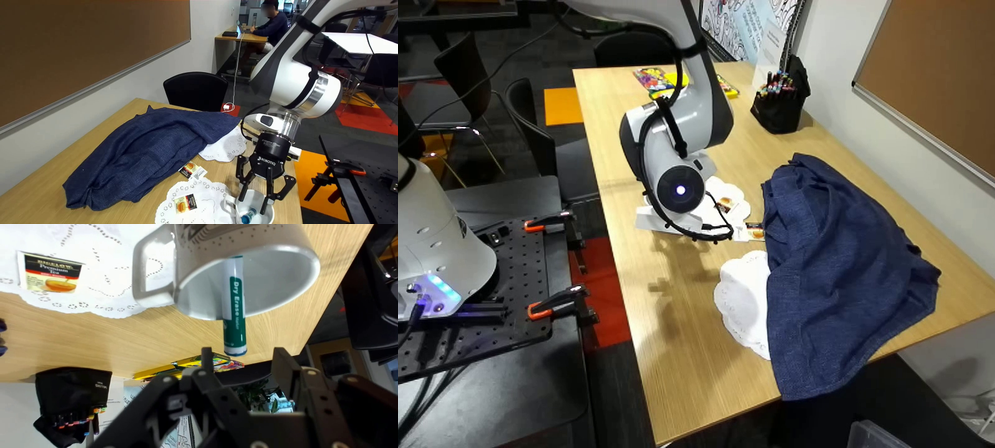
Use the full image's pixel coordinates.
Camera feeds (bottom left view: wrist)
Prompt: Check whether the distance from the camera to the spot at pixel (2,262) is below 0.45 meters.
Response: Yes.

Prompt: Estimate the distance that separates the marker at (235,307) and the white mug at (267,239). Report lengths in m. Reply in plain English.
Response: 0.065 meters

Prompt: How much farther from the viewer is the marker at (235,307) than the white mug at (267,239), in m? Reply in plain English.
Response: The marker at (235,307) is 0.061 meters farther back.

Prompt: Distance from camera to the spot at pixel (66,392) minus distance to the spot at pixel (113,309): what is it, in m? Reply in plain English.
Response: Looks like 0.269 meters.

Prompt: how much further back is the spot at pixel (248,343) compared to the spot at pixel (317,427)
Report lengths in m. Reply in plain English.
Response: My estimate is 0.607 meters.

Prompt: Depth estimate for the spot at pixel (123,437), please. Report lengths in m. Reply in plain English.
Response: I'd say 0.081 meters.

